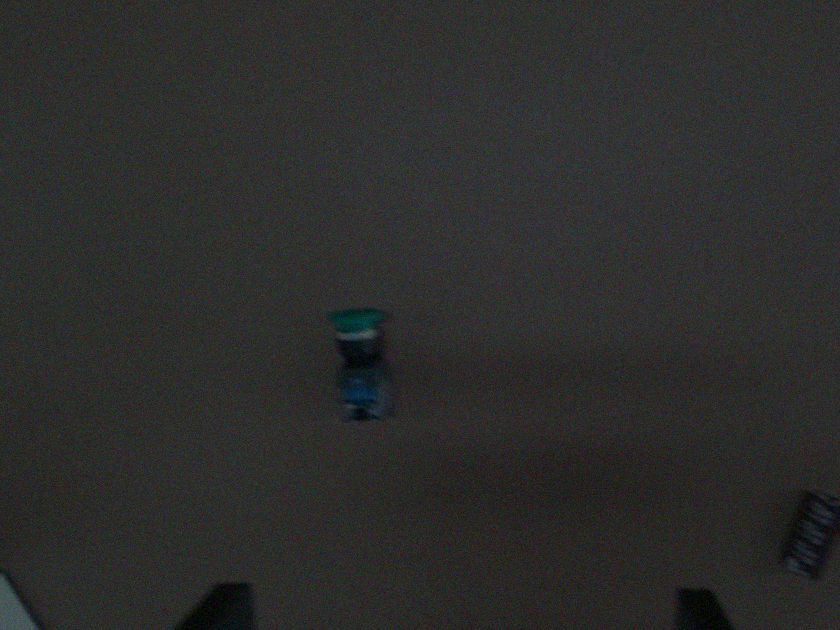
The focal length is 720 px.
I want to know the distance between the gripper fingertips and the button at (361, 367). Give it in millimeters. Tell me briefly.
Estimated at 367 mm.
